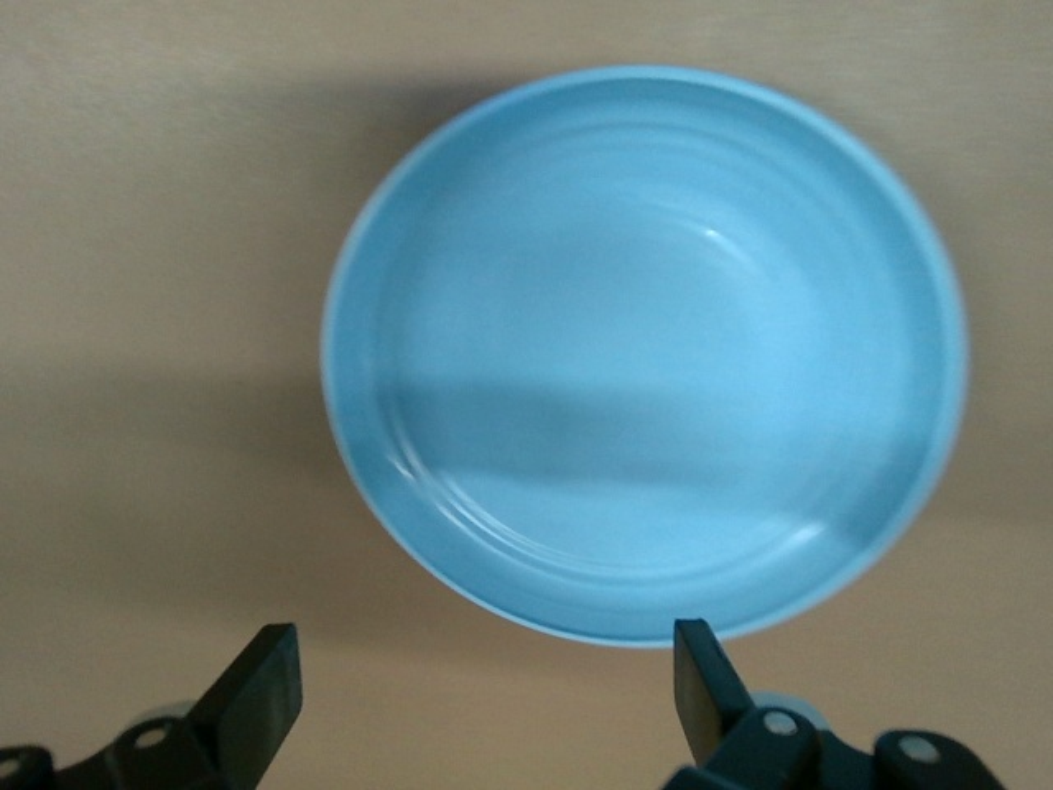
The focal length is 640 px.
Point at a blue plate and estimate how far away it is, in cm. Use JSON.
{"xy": [645, 329], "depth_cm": 21.2}
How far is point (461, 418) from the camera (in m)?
0.235
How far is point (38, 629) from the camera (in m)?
0.335
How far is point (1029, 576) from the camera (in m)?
0.231
